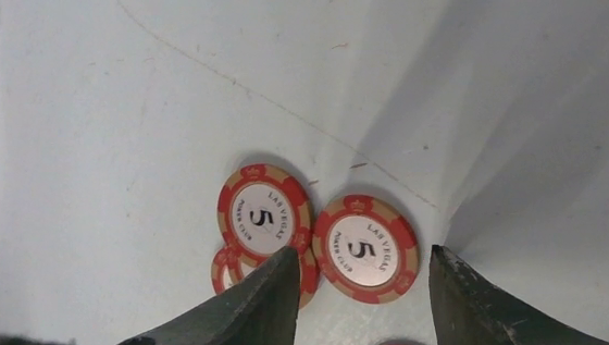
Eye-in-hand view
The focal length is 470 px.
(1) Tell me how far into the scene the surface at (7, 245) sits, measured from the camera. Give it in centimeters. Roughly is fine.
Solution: 30 centimetres
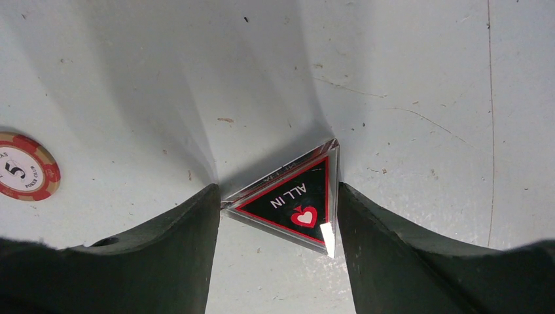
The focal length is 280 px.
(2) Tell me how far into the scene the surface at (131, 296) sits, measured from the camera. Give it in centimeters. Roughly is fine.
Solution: 6 centimetres
